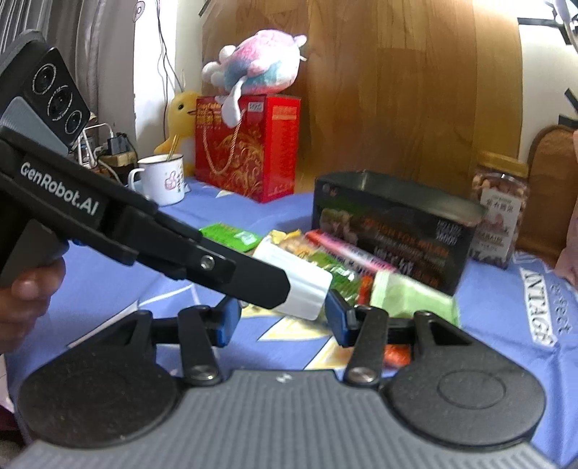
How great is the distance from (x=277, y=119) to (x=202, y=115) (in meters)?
0.187

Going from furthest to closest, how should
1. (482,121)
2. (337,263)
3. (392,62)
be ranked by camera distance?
(392,62)
(482,121)
(337,263)

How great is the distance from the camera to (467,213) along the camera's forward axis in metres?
0.294

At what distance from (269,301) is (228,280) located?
0.019 meters

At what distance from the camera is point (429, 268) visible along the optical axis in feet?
0.792

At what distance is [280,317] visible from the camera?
22.4 cm

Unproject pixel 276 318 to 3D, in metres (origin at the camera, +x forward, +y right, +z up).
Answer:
(0.223, -0.005, -0.075)

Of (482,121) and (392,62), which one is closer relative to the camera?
(482,121)

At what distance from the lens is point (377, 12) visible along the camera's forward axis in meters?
0.340

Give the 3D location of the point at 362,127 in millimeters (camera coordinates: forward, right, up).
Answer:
(462, 152, 194)

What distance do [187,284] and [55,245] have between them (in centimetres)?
17.6

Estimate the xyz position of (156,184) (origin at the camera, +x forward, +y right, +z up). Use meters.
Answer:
(0.449, -0.229, 0.085)

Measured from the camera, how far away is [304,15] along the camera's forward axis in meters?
0.426

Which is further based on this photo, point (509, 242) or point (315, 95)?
point (315, 95)

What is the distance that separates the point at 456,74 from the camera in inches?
12.33

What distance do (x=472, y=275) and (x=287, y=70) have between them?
1.456 ft

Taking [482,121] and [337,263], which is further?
[482,121]

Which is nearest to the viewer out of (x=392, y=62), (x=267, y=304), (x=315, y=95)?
(x=267, y=304)

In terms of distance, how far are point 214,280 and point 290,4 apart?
24.17 inches

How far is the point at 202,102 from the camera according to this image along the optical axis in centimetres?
51.6

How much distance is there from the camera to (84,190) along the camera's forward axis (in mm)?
53

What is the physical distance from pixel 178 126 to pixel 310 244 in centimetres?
46.5

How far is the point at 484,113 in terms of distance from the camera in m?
0.313
